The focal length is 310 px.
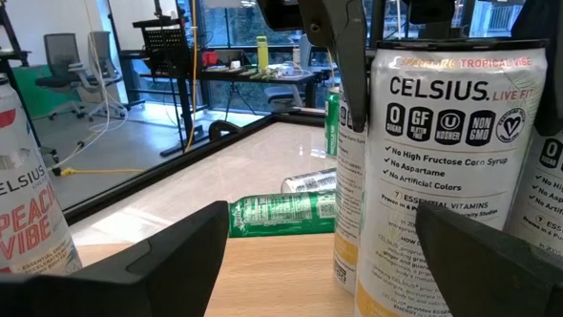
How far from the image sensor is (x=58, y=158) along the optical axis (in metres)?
2.90

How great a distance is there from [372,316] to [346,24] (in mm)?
130

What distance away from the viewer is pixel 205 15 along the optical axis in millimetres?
3444

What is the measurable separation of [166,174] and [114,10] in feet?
12.79

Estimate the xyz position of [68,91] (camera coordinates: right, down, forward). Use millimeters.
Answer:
(-2595, -818, 3773)

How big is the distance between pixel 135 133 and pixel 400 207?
12.623ft

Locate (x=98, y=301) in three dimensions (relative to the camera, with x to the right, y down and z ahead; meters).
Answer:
(-0.028, 0.022, 0.047)

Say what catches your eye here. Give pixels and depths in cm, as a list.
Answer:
- held can (445, 151): 10.0 cm
- Peach Vibe can (16, 198): 18.7 cm
- shelf board (293, 264): 25.1 cm

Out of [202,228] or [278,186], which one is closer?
[202,228]

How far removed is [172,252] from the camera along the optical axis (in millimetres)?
68

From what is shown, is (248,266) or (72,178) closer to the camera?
(248,266)

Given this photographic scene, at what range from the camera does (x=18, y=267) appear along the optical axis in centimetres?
19.5

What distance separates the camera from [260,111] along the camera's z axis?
360.5cm

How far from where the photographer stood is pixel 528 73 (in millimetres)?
92

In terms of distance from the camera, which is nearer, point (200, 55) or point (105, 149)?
point (200, 55)

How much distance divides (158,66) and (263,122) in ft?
6.78

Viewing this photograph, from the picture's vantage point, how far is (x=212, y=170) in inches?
21.35

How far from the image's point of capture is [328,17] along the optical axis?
0.13 metres
